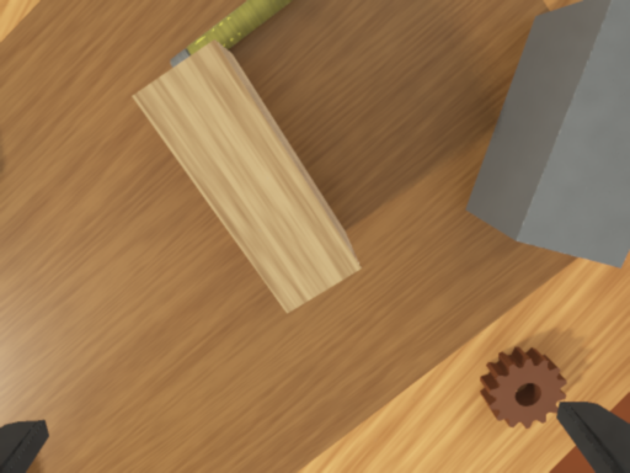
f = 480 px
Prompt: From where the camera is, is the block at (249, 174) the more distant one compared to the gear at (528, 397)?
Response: No.

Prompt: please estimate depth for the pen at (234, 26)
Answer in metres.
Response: 0.204 metres.

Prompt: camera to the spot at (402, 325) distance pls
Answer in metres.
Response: It's roughly 0.260 metres from the lens.

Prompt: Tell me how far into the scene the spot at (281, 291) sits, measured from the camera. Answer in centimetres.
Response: It's 19.1 centimetres away.

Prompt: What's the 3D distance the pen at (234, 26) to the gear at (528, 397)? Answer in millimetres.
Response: Somewhere around 245 millimetres.

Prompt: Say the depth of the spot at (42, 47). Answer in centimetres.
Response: About 21.2 centimetres from the camera.

